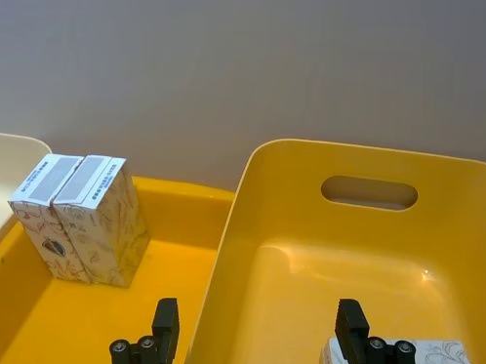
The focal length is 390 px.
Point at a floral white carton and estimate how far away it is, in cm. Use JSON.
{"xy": [98, 207], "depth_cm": 27.4}
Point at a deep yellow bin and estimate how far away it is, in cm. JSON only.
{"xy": [449, 265], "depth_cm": 34.4}
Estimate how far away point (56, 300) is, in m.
0.336
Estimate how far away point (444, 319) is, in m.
0.328
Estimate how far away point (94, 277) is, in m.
0.338
